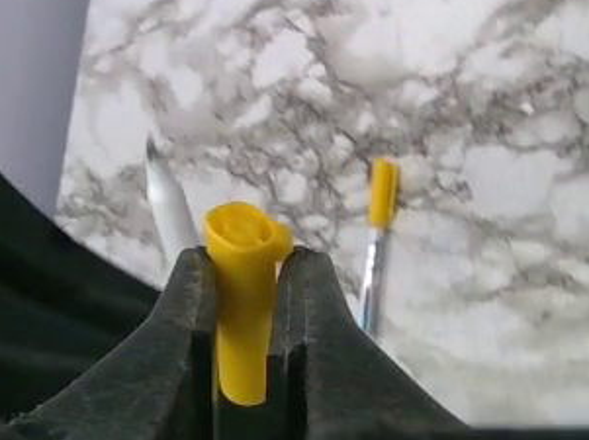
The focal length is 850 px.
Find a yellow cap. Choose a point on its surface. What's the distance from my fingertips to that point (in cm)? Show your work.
Where the fingertips would meet: pixel (260, 269), depth ≈ 14.9 cm
Yellow cap: pixel (382, 182), depth ≈ 50.6 cm
Forward = object depth - fingertip depth = 50.6 - 14.9 = 35.7 cm
Right of the fingertips ≈ 5.6 cm
Down from the fingertips ≈ -0.7 cm
Total distance = √(forward² + right² + down²) = √(35.7² + 5.6² + (-0.7)²) = 36.1 cm
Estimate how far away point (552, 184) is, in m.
0.442
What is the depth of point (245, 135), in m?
0.610
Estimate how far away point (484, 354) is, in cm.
44.7
